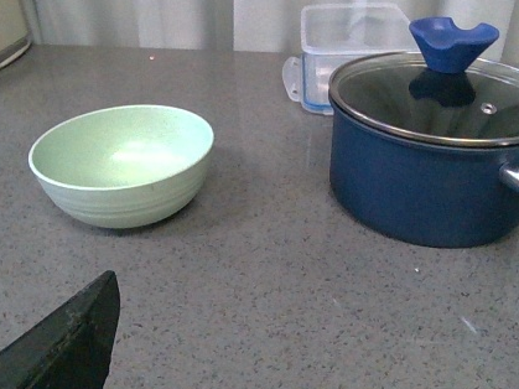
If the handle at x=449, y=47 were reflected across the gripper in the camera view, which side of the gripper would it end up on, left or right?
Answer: left
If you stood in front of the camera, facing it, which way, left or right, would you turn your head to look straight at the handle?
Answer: left
